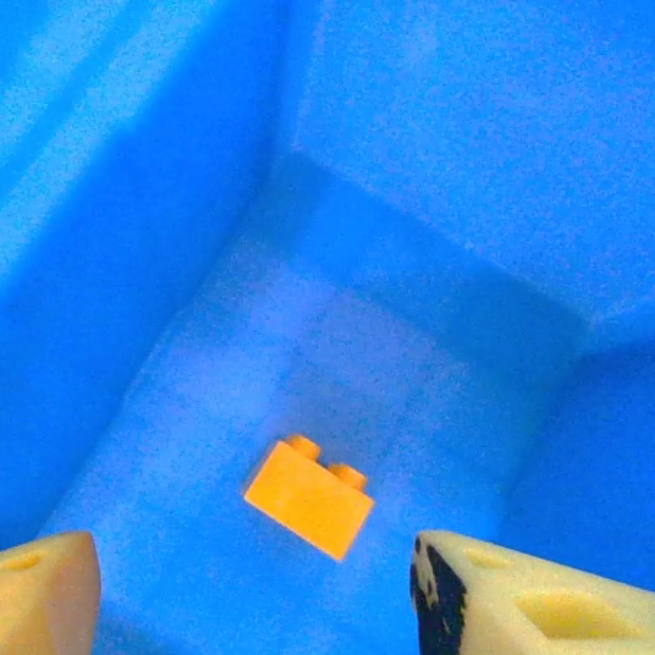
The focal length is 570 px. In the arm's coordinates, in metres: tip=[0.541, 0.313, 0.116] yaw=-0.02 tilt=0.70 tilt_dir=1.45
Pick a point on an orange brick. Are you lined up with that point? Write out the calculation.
Orange brick: pixel (308, 498)
Where the gripper would land, going straight down: (228, 523)
Error right in the image ≈ 0.021 m
Error up in the image ≈ 0.008 m
Image right, in the arm's axes = (cos(yaw), sin(yaw)) = (cos(-0.02), sin(-0.02)) = (1.000, -0.020)
Image up, in the arm's axes = (-sin(yaw), cos(yaw)) = (0.020, 1.000)
Move = error right × image right + error up × image up = 0.021 × (1.000, -0.020) + 0.008 × (0.020, 1.000) = (0.021, 0.008) m
Target = tip + move = (0.541, 0.313) + (0.021, 0.008) = (0.562, 0.321) m
Distance to move = √(0.021² + 0.008²) = 0.022 m
Lined up (within 0.02 m)? 0.022 ≥ 0.02, so no
